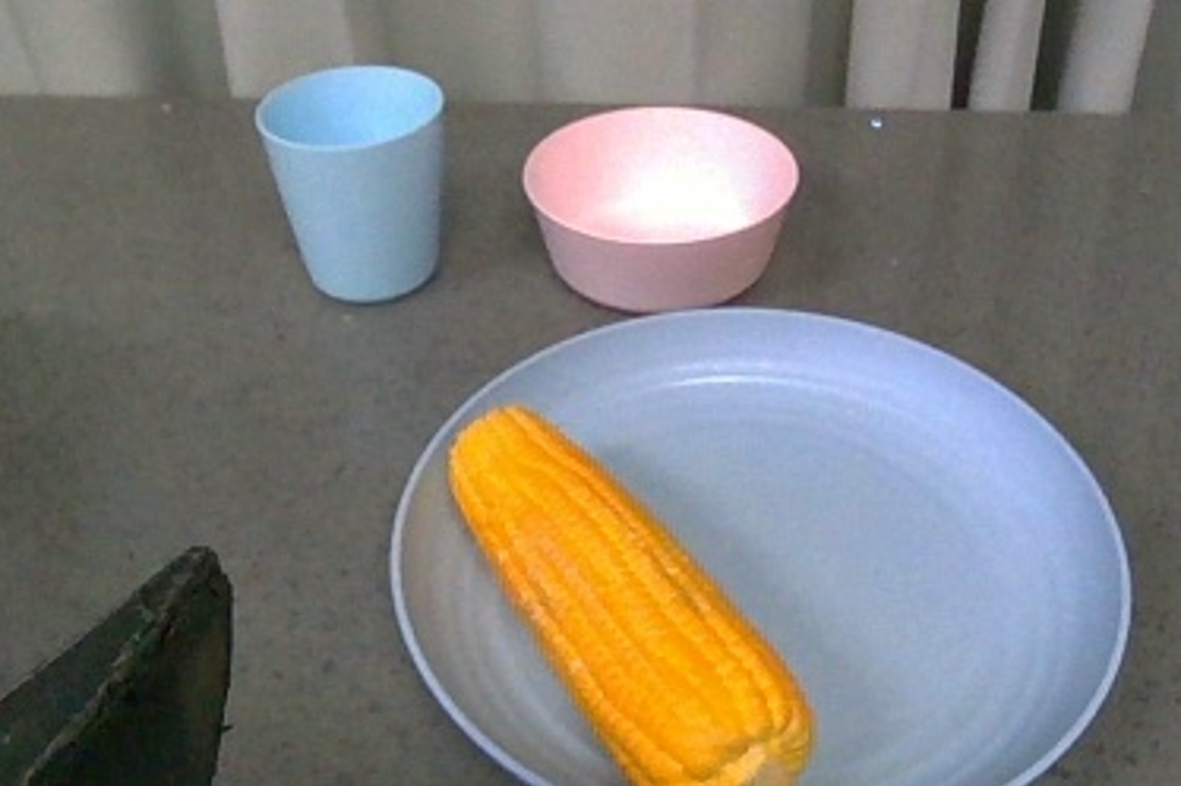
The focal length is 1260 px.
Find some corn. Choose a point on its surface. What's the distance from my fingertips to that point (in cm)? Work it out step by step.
Where the fingertips would meet: pixel (740, 577), depth ≈ 10.0 cm
Corn: pixel (674, 677), depth ≈ 32.2 cm
Ahead = object depth - fingertip depth = 32.2 - 10.0 = 22.2 cm
Right of the fingertips ≈ 0.0 cm
Down from the fingertips ≈ 7.5 cm
Total distance = √(ahead² + right² + down²) = √(22.2² + 0.0² + 7.5²) = 23.4 cm
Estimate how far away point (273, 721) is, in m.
0.36
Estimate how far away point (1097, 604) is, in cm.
37.0
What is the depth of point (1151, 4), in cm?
65.2
